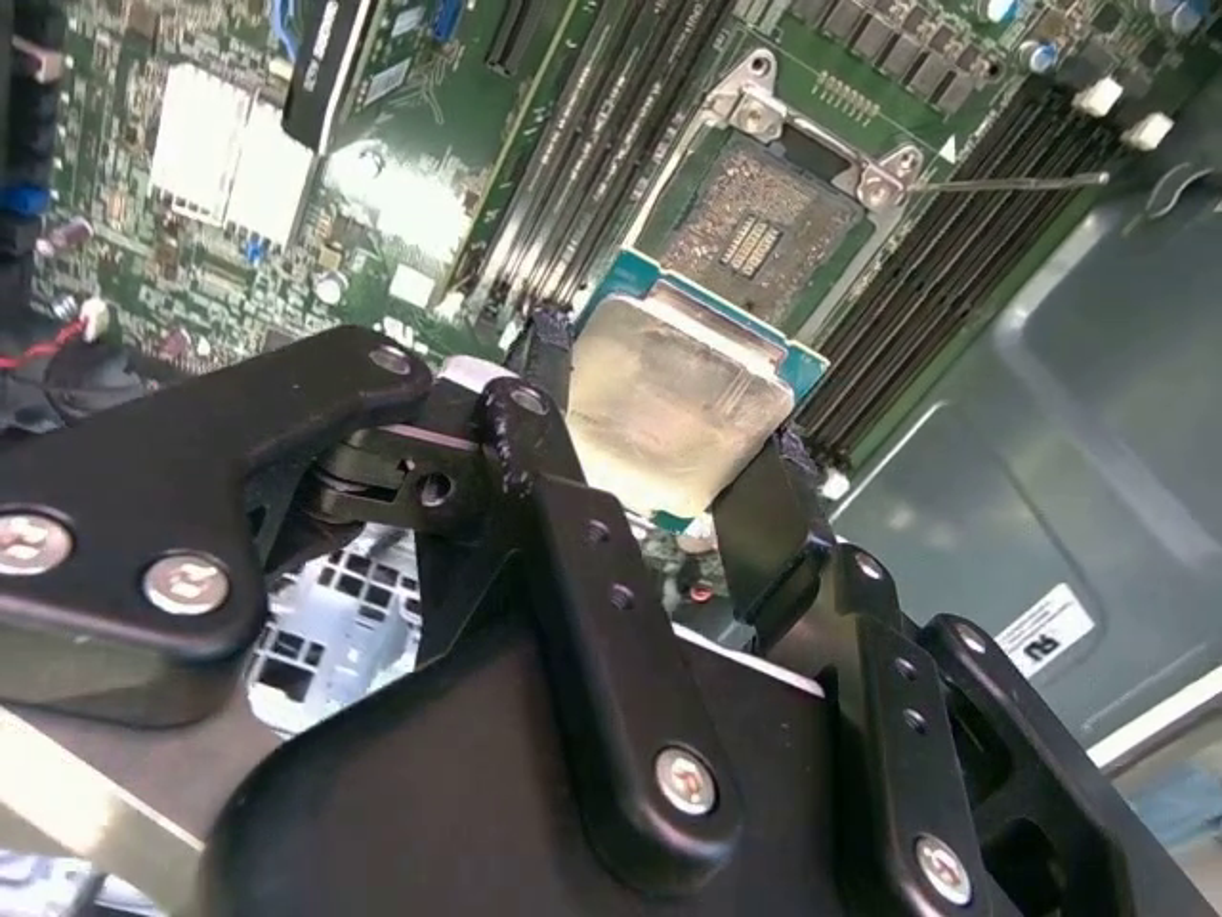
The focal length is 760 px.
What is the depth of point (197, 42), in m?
0.220
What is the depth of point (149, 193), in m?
0.246
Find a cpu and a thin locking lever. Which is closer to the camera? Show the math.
Cpu: at (678, 381), depth ≈ 13.9 cm
Thin locking lever: at (1001, 182), depth ≈ 23.6 cm
Comparison: 13.9 < 23.6
Closer to the camera: cpu
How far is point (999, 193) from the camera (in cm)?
24.0
